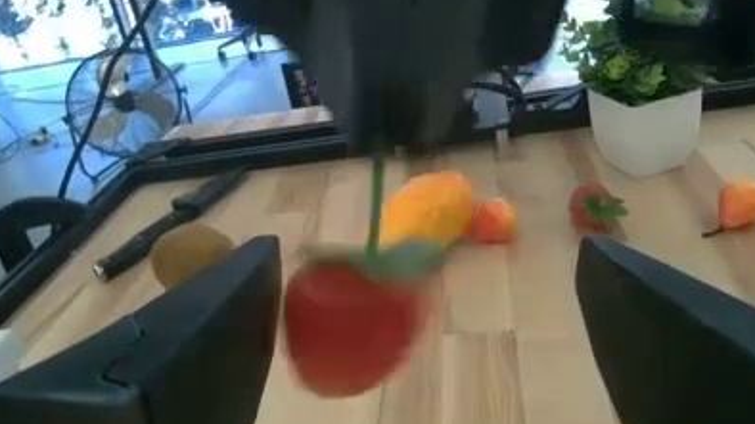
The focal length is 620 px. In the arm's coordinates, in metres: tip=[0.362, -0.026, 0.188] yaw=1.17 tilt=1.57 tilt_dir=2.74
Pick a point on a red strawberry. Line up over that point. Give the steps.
Red strawberry: pixel (349, 327)
Where the gripper would land: (440, 264)
Error right in the image ≈ -0.016 m
Error up in the image ≈ -0.011 m
Image right, in the arm's axes = (cos(yaw), sin(yaw)) = (cos(1.17), sin(1.17)) = (0.390, 0.921)
Image up, in the arm's axes = (-sin(yaw), cos(yaw)) = (-0.921, 0.390)
Move = error right · image right + error up · image up = -0.016 · (0.390, 0.921) + (-0.011) · (-0.921, 0.390) = (0.004, -0.019) m
Goal = tip + move = (0.362, -0.026) + (0.004, -0.019) = (0.366, -0.045) m
Distance to move = √(0.004² + (-0.019)²) = 0.019 m
Lined up to begin with (within 0.02 m)? 0.019 < 0.02, so yes
